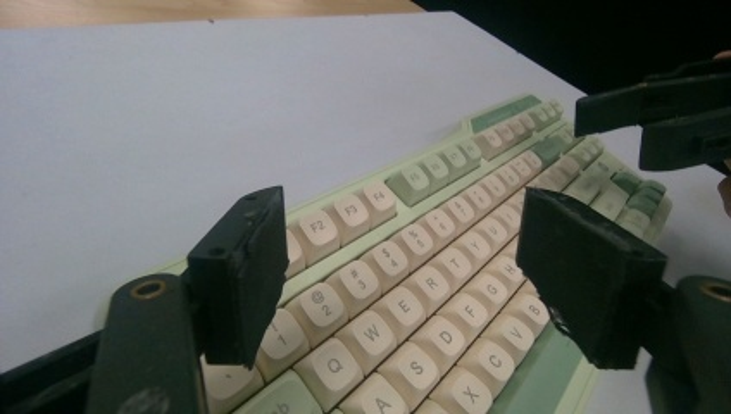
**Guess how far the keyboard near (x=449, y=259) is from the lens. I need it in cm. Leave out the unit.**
17

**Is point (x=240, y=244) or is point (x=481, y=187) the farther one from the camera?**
point (x=481, y=187)

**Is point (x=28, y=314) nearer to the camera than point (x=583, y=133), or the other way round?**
point (x=28, y=314)

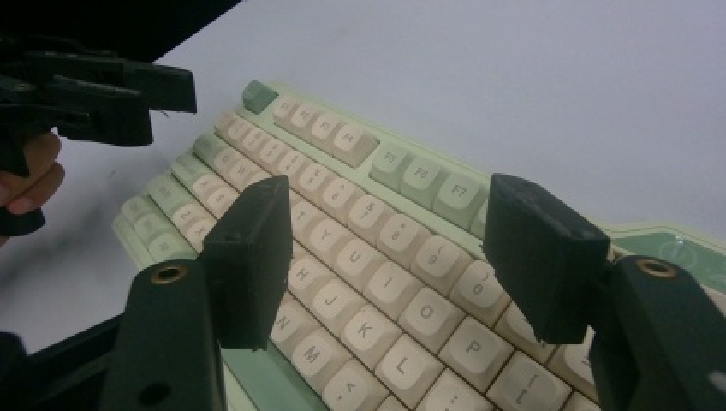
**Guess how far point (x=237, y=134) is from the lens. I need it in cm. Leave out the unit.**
22

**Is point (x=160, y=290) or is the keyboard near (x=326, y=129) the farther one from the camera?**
keyboard near (x=326, y=129)

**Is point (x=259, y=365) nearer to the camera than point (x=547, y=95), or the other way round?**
point (x=259, y=365)

